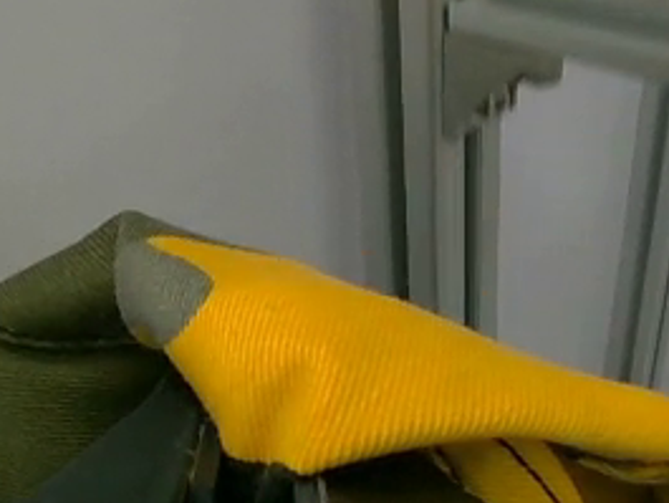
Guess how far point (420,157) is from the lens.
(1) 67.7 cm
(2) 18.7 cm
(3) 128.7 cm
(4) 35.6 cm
4
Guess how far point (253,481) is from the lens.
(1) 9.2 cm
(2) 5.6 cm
1
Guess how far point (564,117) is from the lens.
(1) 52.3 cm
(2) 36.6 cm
1
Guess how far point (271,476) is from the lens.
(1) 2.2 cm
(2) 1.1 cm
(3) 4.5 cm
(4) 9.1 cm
4
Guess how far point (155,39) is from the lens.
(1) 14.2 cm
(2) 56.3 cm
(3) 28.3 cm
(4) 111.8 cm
3
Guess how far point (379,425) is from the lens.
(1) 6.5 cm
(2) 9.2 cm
2
